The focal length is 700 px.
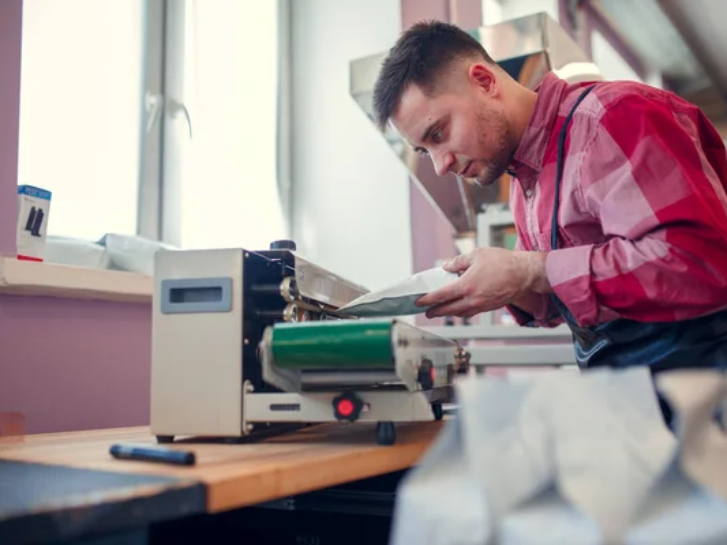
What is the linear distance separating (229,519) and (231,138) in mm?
1405

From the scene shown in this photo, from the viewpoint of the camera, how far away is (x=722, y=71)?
4.19 m

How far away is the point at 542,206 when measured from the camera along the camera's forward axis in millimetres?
1173

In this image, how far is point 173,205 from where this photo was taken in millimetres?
1890

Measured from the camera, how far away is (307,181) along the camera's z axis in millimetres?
2478

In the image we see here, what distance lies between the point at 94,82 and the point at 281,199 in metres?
0.83

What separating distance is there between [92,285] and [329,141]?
130 cm

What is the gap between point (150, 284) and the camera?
1.44 meters

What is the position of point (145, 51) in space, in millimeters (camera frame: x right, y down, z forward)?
(-584, -594, 1874)

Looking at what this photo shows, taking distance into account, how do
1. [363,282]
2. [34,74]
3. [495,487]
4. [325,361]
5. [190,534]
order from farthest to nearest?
[363,282] → [34,74] → [190,534] → [325,361] → [495,487]

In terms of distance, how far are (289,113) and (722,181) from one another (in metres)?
1.68

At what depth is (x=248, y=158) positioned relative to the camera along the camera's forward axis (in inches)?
90.5

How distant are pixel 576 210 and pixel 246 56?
1567mm

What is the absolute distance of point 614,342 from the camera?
1062 millimetres

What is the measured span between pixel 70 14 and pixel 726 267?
153 cm

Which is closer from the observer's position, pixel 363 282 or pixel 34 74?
pixel 34 74

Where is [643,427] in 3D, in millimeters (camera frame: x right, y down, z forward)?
(206, 114, 510)

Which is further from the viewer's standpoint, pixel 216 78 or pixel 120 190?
pixel 216 78

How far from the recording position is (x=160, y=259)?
0.91 m

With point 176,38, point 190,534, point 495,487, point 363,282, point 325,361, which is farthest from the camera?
point 363,282

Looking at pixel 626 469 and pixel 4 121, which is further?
pixel 4 121

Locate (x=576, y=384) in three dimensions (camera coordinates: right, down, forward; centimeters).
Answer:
(16, 8, 52)

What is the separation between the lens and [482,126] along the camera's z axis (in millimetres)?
1221
